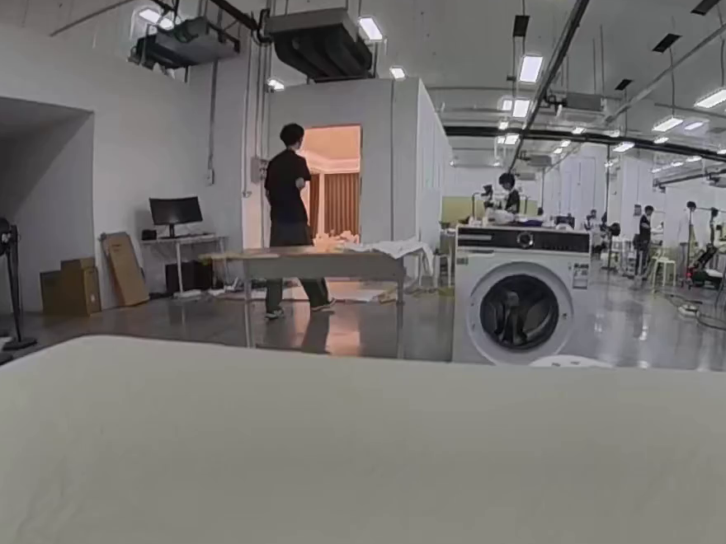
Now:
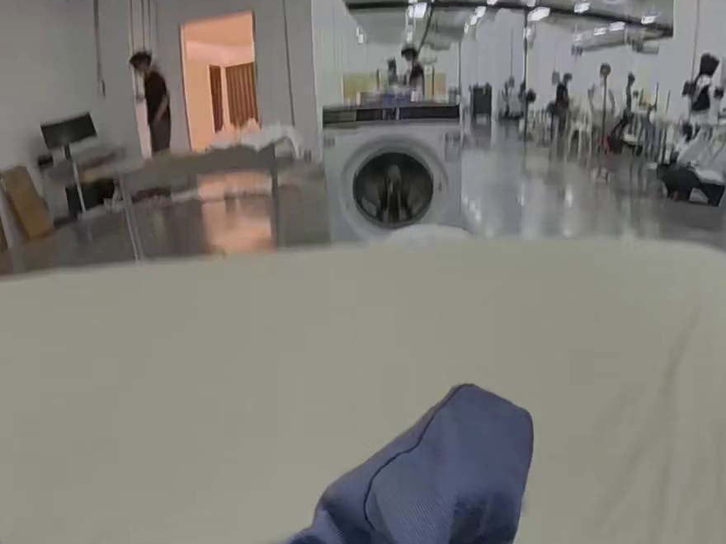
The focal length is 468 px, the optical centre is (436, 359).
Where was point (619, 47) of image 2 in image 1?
[697, 180]
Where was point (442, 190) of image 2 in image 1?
[567, 319]
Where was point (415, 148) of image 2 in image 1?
[545, 275]
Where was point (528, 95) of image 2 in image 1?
[611, 227]
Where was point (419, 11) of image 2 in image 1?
[510, 139]
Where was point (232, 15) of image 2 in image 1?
[340, 125]
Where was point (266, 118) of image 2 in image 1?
[365, 230]
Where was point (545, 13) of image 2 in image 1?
[629, 146]
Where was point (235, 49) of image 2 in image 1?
[339, 159]
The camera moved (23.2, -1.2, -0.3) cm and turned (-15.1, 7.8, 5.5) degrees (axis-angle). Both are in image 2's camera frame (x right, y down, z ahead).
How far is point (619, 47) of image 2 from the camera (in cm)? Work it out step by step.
Match in image 1: (697, 180)
Lens distortion: too large to triangulate
Depth by eye ≈ 629.0 cm
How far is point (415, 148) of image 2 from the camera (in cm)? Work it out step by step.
Match in image 1: (545, 275)
Lens distortion: too large to triangulate
Depth by eye ≈ 185.0 cm
